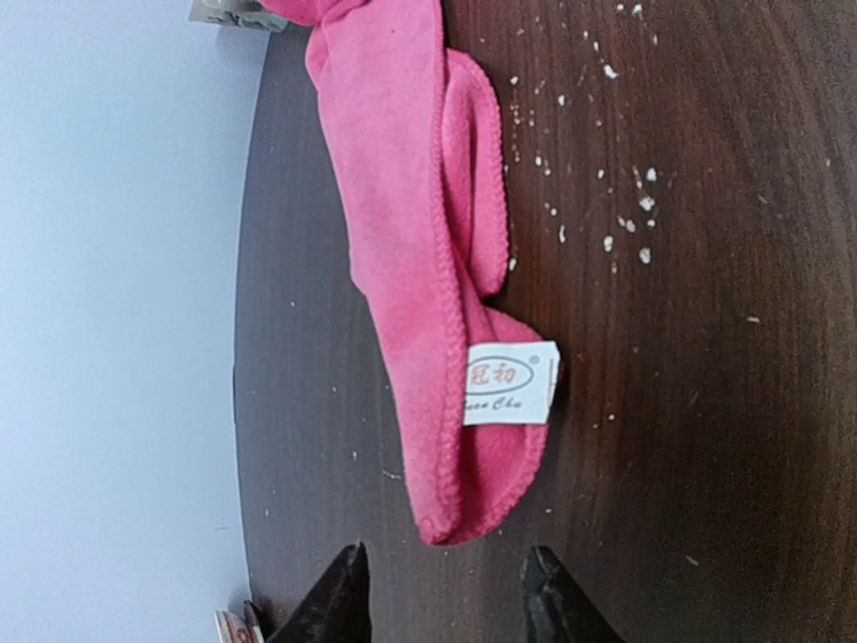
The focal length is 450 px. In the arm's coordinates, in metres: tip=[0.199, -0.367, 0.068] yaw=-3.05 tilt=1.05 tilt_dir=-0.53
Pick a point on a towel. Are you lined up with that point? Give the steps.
Towel: pixel (409, 113)
Where the gripper would land, going straight down: (594, 518)
Error right in the image ≈ -0.072 m
Error up in the image ≈ 0.162 m
Image right, in the arm's axes = (cos(yaw), sin(yaw)) = (cos(-3.05), sin(-3.05)) = (-0.996, -0.091)
Image up, in the arm's axes = (-sin(yaw), cos(yaw)) = (0.091, -0.996)
Move = error right × image right + error up × image up = -0.072 × (-0.996, -0.091) + 0.162 × (0.091, -0.996) = (0.086, -0.155) m
New position = tip + move = (0.199, -0.367) + (0.086, -0.155) = (0.285, -0.522) m
Length of the move = √(0.086² + (-0.155)²) = 0.177 m
Lined up (within 0.02 m)? 0.177 ≥ 0.02, so no
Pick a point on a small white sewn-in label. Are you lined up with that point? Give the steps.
Small white sewn-in label: pixel (510, 375)
Where the gripper would land, going straight down: (594, 518)
Error right in the image ≈ -0.011 m
Error up in the image ≈ 0.045 m
Image right, in the arm's axes = (cos(yaw), sin(yaw)) = (cos(-3.05), sin(-3.05)) = (-0.996, -0.091)
Image up, in the arm's axes = (-sin(yaw), cos(yaw)) = (0.091, -0.996)
Move = error right × image right + error up × image up = -0.011 × (-0.996, -0.091) + 0.045 × (0.091, -0.996) = (0.015, -0.044) m
New position = tip + move = (0.199, -0.367) + (0.015, -0.044) = (0.214, -0.411) m
Length of the move = √(0.015² + (-0.044)²) = 0.046 m
Lined up (within 0.02 m)? 0.046 ≥ 0.02, so no
